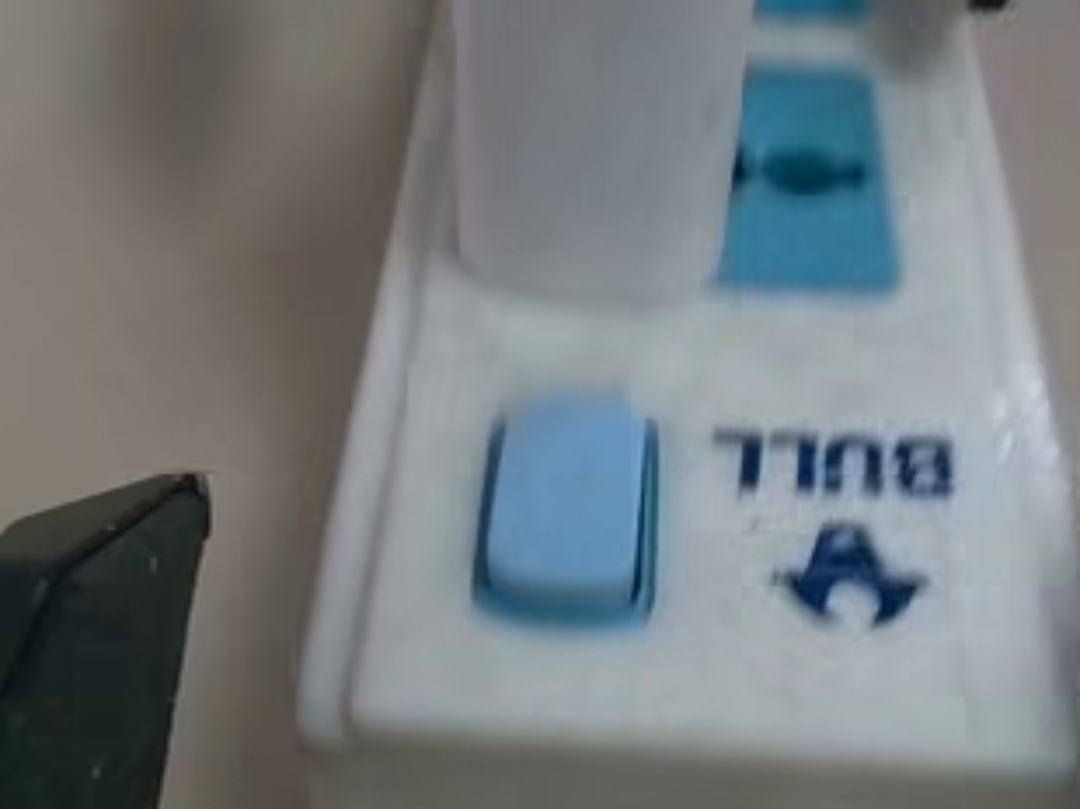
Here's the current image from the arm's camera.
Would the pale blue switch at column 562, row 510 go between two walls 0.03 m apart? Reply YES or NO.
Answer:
YES
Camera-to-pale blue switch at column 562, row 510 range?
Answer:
about 0.096 m
